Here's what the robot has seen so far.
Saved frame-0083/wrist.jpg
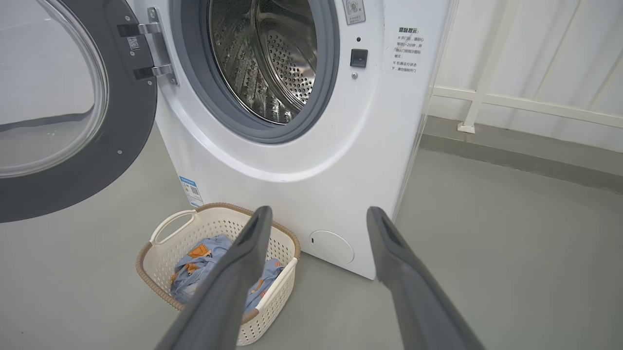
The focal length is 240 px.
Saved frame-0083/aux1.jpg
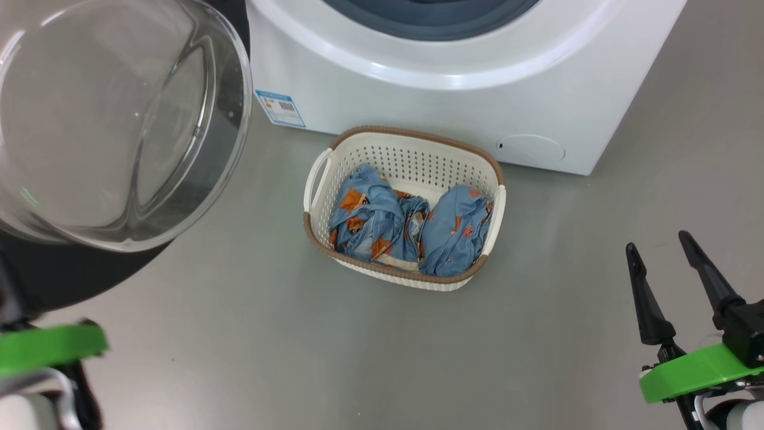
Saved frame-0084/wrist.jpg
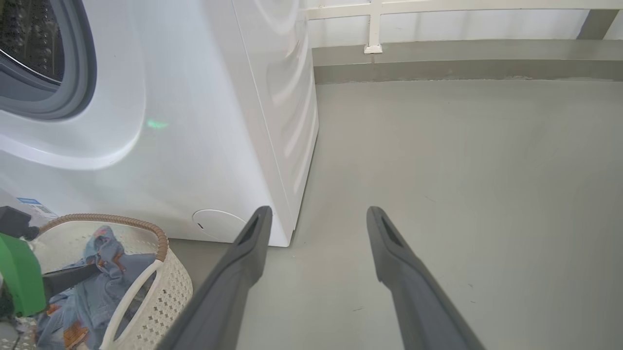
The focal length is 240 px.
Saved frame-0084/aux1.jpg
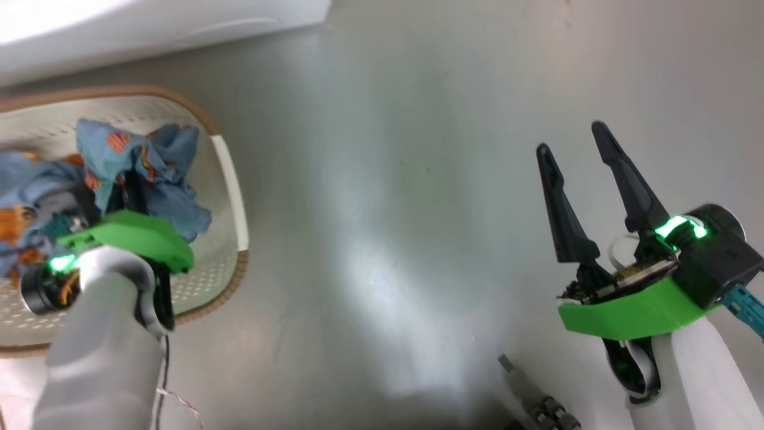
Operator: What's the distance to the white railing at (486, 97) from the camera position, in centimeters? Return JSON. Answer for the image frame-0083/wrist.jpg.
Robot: {"value_cm": 91.7}
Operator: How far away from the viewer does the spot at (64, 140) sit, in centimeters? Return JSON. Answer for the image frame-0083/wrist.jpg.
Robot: {"value_cm": 37.0}
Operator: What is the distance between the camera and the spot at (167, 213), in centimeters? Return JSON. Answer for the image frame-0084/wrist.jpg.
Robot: {"value_cm": 40.2}
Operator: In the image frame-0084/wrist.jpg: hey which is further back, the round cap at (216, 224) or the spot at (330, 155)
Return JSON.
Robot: {"value": "spot at (330, 155)"}
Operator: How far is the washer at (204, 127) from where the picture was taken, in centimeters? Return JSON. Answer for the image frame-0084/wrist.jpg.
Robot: {"value_cm": 25.5}
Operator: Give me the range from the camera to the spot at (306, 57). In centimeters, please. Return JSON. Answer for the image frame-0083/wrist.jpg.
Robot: {"value_cm": 67.2}
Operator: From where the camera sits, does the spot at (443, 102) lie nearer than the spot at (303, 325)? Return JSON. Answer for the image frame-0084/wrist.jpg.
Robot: {"value": false}
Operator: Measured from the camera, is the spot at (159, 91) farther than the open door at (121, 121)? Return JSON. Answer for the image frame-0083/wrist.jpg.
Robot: {"value": true}
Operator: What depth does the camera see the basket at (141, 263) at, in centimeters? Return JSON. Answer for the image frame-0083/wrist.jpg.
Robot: {"value_cm": 42.0}
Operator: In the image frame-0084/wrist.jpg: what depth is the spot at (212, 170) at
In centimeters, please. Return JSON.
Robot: {"value_cm": 30.5}
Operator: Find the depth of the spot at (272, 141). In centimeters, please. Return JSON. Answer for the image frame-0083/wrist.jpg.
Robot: {"value_cm": 45.5}
